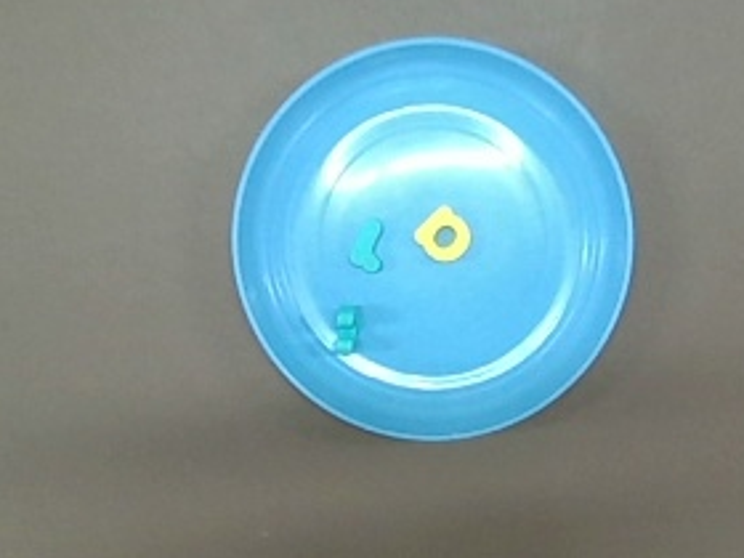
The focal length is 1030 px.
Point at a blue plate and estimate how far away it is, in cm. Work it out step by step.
Location: (431, 208)
Endpoints: (433, 38), (433, 439)
Size in the image = 439 - 38 = 401 px
True size ~ 19.8 cm
Depth = focal length * true size / size in the image = 1030 * 19.8 / 401 = 50.9 cm
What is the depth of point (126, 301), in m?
0.534
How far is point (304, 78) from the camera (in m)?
0.519
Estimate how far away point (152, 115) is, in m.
0.521
